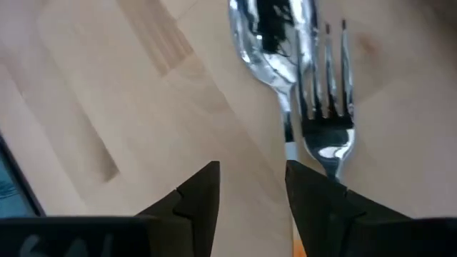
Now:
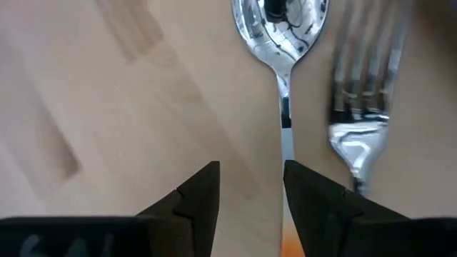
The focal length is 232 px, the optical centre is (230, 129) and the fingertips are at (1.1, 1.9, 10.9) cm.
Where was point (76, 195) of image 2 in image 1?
[115, 197]
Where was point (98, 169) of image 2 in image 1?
[134, 172]
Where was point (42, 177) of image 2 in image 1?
[84, 180]
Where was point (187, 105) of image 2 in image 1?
[213, 113]
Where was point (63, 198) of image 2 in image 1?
[103, 200]
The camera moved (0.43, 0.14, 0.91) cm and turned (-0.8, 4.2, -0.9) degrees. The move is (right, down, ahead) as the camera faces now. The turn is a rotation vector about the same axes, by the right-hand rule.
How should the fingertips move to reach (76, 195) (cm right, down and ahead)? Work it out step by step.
Same point in image 1: (115, 197)
Lens distortion: small
With the camera's turn undone = (115, 197) rotated by (0.8, -4.2, 0.9) degrees = (92, 194)
Shift in x = 92 − 76 = 16 px
Pixels from centre = 92 − 230 = -138 px
Depth = (focal length × move right − pixels from centre × move ahead) / shift = (232 × 0.43 − (-138) × 0.91) / 16 = (99.76 − (-125.58)) / 16 = 225.34 / 16 = 14.1 cm
Right of the camera ≈ -9.5 cm
Down from the camera ≈ 4.1 cm
From the fingertips = (right, down, depth) − fingertips = (-9.5, 4.1, 14.1) − (1.1, 1.9, 10.9) = (-10.6, 2.2, 3.2) cm
Between the fingers? no
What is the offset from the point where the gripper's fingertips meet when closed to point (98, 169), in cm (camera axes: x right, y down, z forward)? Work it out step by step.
Same point in image 1: (134, 172)
Lens distortion: small
With the camera's turn undone = (134, 172) rotated by (0.8, -4.2, 0.9) degrees = (113, 168)
Shift in x = 113 − 98 = 15 px
Pixels from centre = 113 − 230 = -117 px
Depth = (focal length × move right − pixels from centre × move ahead) / shift = (232 × 0.43 − (-117) × 0.91) / 15 = (99.76 − (-106.47)) / 15 = 206.23 / 15 = 13.7 cm
Right of the camera = (x − centre x) × depth / focal length = (98 − 230) × 13.7 / 232 = -7.8 cm
Down from the camera = (y − centre y) × depth / focal length = (169 − 129) × 13.7 / 232 = 2.4 cm
From the fingertips = (right, down, depth) − fingertips = (-7.8, 2.4, 13.7) − (1.1, 1.9, 10.9) = (-8.9, 0.5, 2.8) cm
Between the fingers? no
